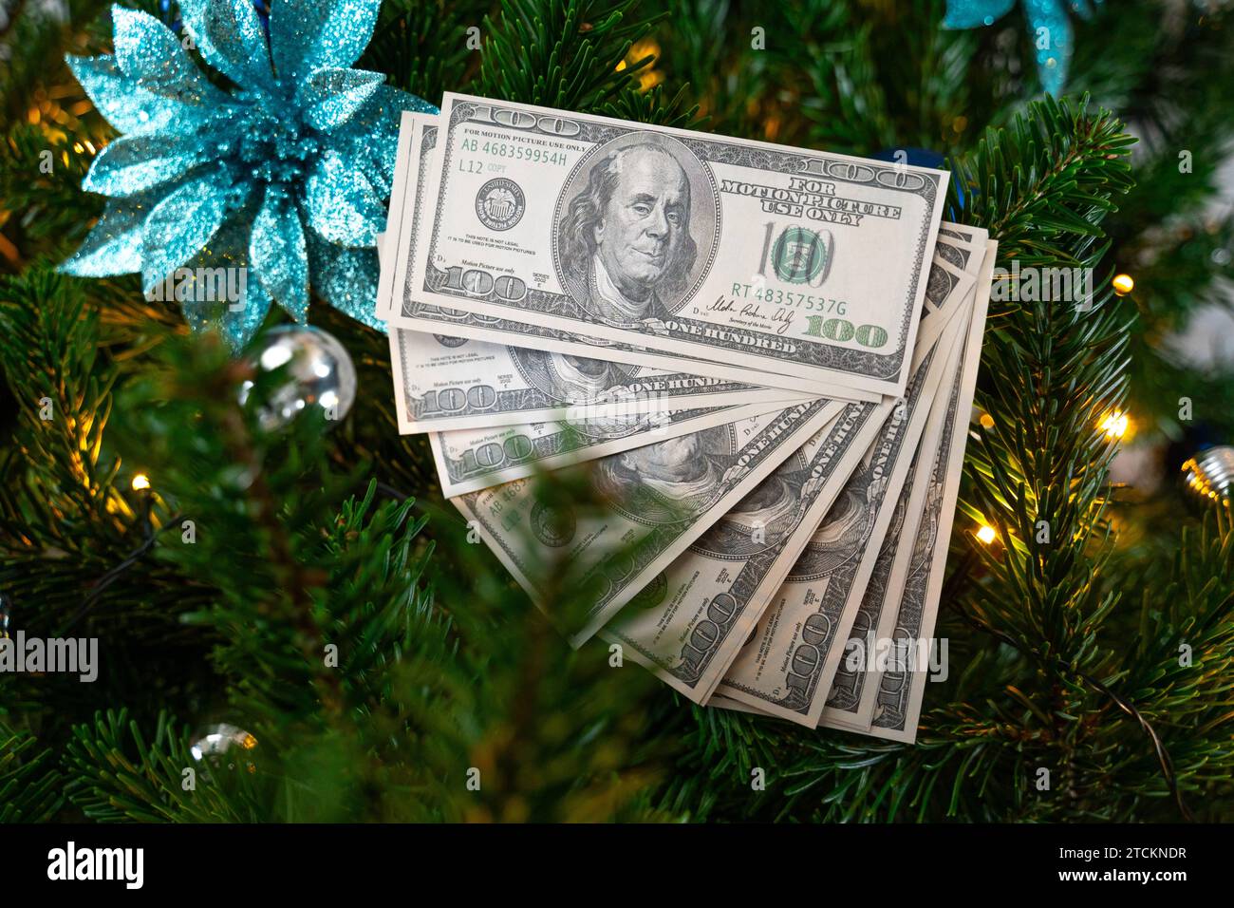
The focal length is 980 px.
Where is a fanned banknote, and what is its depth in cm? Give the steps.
Location: (682, 241)
Opposite edges: (426, 197), (922, 286)
Size in the image = sqrt((922 - 426)^2 + (286 - 197)^2) = 504 px
True size ≈ 16.3 cm
Depth = focal length * true size / size in the image = 980 * 16.3 / 504 = 31.7 cm
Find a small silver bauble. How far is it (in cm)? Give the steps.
Location: (305, 374)
Opposite edges: (245, 382), (354, 376)
Size in the image = sqrt((354 - 245)^2 + (382 - 376)^2) = 109 px
True size ≈ 3.5 cm
Depth = focal length * true size / size in the image = 980 * 3.5 / 109 = 31.5 cm
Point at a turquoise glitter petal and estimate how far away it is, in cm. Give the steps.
Location: (282, 254)
Opposite edges: (268, 190), (296, 320)
Size in the image = sqrt((296 - 268)^2 + (320 - 190)^2) = 133 px
True size ≈ 4.3 cm
Depth = focal length * true size / size in the image = 980 * 4.3 / 133 = 31.7 cm
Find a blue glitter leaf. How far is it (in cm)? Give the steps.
Location: (130, 99)
Opposite edges: (65, 61), (193, 126)
Size in the image = sqrt((193 - 65)^2 + (126 - 61)^2) = 144 px
True size ≈ 4.4 cm
Depth = focal length * true size / size in the image = 980 * 4.4 / 144 = 29.9 cm
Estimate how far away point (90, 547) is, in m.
0.307
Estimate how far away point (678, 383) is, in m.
0.314
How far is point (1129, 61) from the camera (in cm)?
38.0
